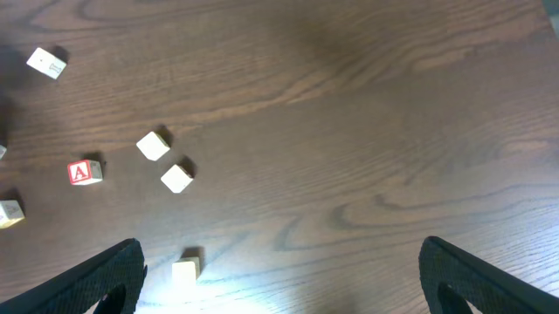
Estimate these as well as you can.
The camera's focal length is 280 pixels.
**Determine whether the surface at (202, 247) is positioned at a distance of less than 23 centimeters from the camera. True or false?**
False.

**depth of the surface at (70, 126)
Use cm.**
It's about 44.8 centimeters away.

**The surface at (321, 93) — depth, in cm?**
Roughly 46.9 centimeters.

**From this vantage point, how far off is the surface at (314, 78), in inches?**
I'd say 18.6 inches.

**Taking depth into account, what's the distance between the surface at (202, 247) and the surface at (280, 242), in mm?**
Estimated: 120 millimeters.

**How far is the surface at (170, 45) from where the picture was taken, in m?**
It's about 0.471 meters away.

